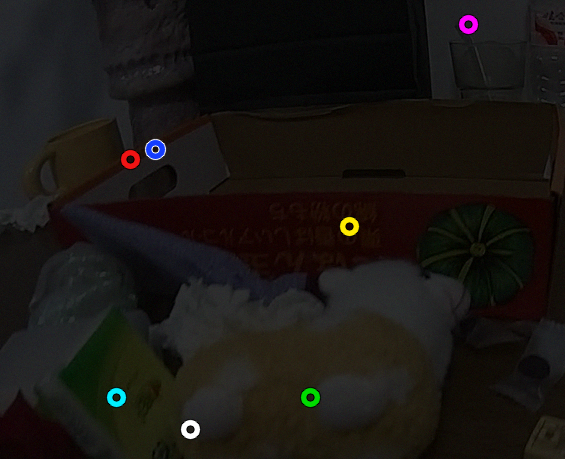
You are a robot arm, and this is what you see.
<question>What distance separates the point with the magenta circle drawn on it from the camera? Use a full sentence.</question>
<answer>The z-distance from the camera to the point with the magenta circle drawn on it is 0.647 m.</answer>
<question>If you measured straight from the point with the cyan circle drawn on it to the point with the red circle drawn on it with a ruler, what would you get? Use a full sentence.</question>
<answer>The distance separating the point with the cyan circle drawn on it and the point with the red circle drawn on it is roughly 0.295 m.</answer>
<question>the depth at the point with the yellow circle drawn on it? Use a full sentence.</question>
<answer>The estimated depth of the point with the yellow circle drawn on it from the camera is 0.297 m.</answer>
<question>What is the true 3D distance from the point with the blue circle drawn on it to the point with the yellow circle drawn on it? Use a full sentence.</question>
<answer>Going straight from the point with the blue circle drawn on it to the point with the yellow circle drawn on it covers 0.260 m.</answer>
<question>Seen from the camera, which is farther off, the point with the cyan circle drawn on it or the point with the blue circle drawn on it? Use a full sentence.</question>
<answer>Checking the point with the cyan circle drawn on it against the point with the blue circle drawn on it, the farther from the camera turns out to be the point with the blue circle drawn on it.</answer>
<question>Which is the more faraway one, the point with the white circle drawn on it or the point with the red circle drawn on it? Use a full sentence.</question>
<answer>Of the point with the white circle drawn on it and the point with the red circle drawn on it, the more remote from the camera is the point with the red circle drawn on it.</answer>
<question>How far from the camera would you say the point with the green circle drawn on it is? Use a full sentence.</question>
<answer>The distance from the camera to the point with the green circle drawn on it comes out to 0.185 m.</answer>
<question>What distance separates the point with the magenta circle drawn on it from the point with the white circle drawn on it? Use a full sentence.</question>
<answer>A string stretched from the point with the magenta circle drawn on it to the point with the white circle drawn on it would measure 0.608 m.</answer>
